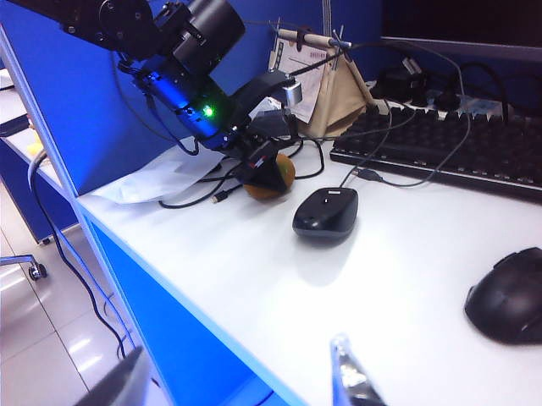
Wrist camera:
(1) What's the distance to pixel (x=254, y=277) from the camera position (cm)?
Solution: 39.2 centimeters or so.
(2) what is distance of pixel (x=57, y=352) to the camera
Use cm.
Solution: Maybe 125.1 centimeters.
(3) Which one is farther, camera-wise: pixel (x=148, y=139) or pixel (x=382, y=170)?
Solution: Pixel (x=148, y=139) is the farther one.
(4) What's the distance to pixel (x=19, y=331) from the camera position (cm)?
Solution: Maybe 134.8 centimeters.
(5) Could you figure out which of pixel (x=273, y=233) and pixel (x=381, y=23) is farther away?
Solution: The farther one is pixel (x=381, y=23).
